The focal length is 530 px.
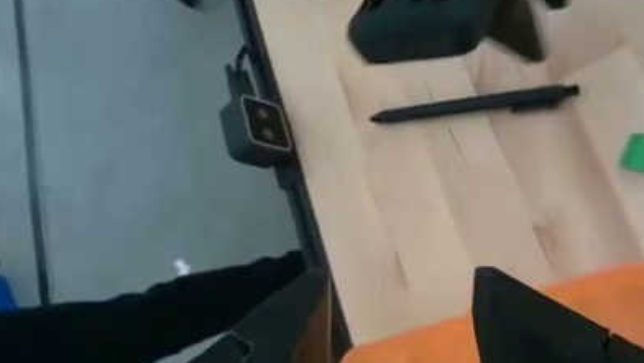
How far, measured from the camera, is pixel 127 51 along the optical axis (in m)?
2.13

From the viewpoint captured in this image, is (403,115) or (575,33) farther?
(403,115)

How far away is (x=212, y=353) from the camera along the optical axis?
0.07 m

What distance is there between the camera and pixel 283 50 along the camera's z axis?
1.499 feet

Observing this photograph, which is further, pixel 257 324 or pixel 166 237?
pixel 166 237

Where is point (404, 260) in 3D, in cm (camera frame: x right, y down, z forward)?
(5.6, 5.3, 35.5)

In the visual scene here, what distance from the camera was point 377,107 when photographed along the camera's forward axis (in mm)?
390

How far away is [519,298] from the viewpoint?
8.6 cm

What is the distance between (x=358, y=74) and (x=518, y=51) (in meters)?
0.16

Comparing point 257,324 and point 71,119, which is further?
point 71,119

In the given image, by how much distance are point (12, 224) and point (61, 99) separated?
59.5 centimetres

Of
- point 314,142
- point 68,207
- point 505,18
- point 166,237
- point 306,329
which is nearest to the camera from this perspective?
point 306,329

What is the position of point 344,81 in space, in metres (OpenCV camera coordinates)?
(0.017, -0.077, 0.412)

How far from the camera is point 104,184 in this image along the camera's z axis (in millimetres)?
2074

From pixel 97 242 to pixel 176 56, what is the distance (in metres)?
0.75

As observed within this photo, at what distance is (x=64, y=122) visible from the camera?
90.17 inches

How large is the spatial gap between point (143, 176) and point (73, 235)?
1.456 feet

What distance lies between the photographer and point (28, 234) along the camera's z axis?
7.582ft

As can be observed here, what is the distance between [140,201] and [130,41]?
646 mm

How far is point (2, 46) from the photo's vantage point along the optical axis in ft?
8.87

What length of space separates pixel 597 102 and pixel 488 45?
8.1cm

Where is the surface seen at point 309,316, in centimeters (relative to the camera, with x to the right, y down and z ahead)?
(-0.2, 2.0, 8.0)

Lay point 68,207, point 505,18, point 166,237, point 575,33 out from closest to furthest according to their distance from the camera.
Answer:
point 505,18
point 575,33
point 166,237
point 68,207
